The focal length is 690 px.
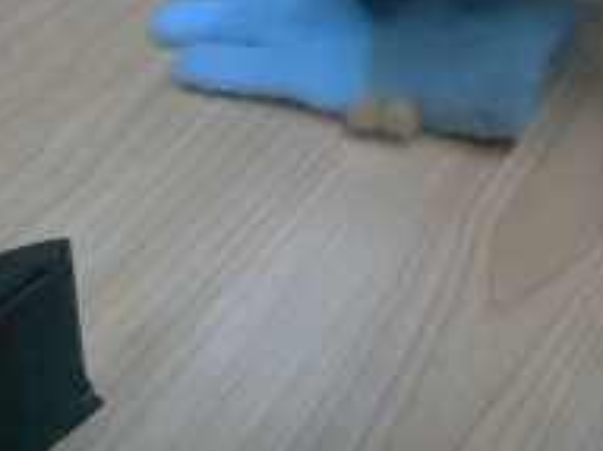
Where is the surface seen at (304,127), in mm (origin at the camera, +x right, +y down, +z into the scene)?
(1, -27, 190)

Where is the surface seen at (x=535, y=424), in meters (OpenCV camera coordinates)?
(0.044, 0.038, 0.126)

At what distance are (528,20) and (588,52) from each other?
0.093 ft

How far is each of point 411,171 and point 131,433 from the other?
0.092 m

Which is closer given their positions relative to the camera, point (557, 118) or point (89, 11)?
point (557, 118)

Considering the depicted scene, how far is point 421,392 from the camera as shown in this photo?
0.132m

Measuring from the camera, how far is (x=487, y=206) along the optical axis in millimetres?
165

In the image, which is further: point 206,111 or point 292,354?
point 206,111

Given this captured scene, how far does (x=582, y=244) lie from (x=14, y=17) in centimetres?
20.1

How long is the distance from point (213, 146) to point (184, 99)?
0.024 m

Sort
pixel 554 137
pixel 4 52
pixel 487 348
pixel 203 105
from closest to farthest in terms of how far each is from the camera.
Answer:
pixel 487 348, pixel 554 137, pixel 203 105, pixel 4 52

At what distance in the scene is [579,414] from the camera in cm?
12.6

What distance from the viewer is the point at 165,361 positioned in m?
0.142

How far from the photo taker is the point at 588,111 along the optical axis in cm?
18.6

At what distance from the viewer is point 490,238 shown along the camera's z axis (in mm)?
158

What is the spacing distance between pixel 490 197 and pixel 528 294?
0.099 ft

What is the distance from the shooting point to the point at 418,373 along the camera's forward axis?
13.5 cm

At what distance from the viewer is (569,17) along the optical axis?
0.197 metres

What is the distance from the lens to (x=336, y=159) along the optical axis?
7.12 inches

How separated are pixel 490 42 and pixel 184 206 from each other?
9.2 centimetres

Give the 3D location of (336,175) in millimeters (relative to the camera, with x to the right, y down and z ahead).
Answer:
(9, -13, 177)

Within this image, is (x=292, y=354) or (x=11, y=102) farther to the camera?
(x=11, y=102)

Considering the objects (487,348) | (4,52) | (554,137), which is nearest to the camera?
(487,348)
